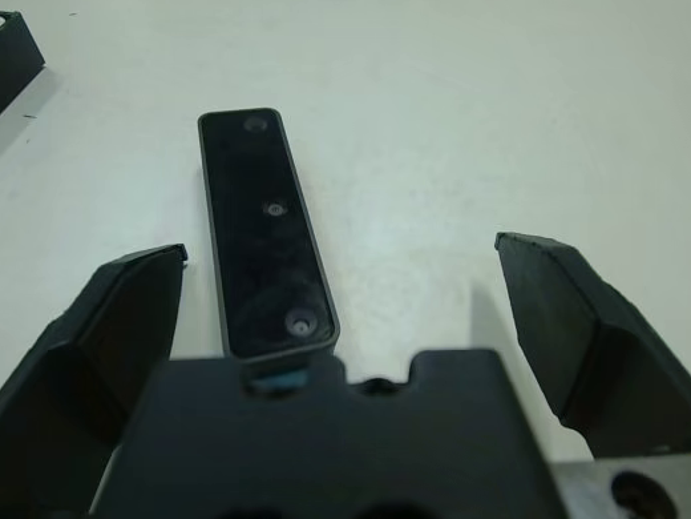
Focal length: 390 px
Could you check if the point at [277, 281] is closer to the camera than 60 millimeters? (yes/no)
No.

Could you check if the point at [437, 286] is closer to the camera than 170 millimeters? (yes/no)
Yes.

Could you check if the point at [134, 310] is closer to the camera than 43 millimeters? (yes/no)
No.

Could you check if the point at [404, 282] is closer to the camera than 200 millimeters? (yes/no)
Yes.

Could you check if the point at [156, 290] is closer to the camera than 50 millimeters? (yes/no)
No.

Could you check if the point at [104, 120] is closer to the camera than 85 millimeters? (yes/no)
No.

